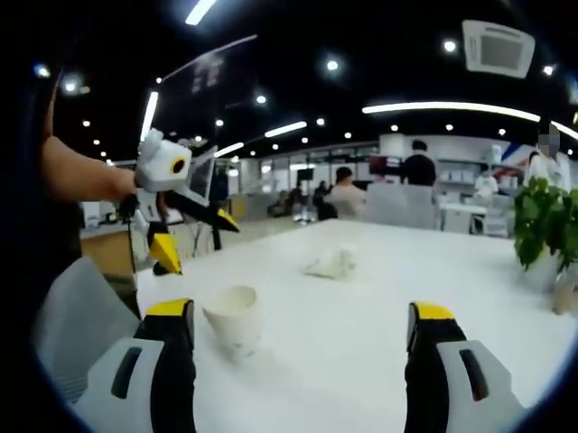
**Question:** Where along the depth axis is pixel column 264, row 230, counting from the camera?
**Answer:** Roughly 4509 millimeters.

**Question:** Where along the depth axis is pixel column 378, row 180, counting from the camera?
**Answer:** Roughly 2990 millimeters.

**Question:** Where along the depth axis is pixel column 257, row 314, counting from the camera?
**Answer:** Roughly 198 millimeters.

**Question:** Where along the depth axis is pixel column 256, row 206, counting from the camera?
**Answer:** Roughly 5698 millimeters.

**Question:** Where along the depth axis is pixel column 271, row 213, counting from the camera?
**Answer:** Roughly 5817 millimeters.

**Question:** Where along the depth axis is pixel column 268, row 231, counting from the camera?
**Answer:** Roughly 4426 millimeters.

